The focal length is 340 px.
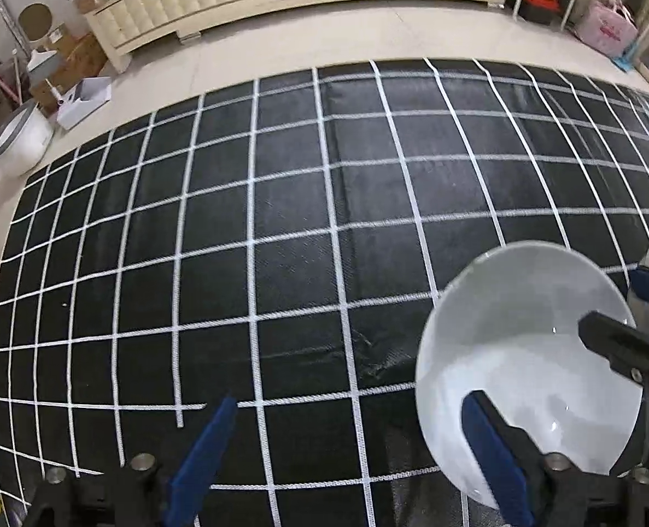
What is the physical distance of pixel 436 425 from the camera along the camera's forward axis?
0.105 m

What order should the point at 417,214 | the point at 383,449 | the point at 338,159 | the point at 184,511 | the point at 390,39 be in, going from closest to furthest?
the point at 184,511, the point at 383,449, the point at 417,214, the point at 338,159, the point at 390,39

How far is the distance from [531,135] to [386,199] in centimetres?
14.0

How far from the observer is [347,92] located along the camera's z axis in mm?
243

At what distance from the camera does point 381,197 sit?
202mm

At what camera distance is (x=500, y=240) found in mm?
184

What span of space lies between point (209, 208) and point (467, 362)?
0.593 feet

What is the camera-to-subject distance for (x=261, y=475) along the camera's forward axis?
14.8cm

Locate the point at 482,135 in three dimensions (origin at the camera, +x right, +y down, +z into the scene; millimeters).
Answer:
(114, -98, 216)

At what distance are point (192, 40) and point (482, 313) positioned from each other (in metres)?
1.506

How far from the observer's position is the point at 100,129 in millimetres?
955

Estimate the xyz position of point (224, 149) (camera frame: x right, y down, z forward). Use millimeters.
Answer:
(-75, -86, 232)

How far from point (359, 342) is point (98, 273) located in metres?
0.192

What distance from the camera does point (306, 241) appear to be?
0.196m

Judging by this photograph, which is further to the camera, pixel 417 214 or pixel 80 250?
pixel 80 250

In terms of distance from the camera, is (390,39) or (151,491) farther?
(390,39)

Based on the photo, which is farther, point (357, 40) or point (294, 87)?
point (357, 40)

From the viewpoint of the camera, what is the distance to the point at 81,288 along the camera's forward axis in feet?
0.669

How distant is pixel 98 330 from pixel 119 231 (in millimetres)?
74

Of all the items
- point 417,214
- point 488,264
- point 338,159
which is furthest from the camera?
point 338,159

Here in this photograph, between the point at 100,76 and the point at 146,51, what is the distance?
250mm

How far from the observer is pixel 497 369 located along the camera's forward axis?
14.6 cm

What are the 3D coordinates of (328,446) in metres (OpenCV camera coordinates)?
(0.001, 0.092, 0.151)
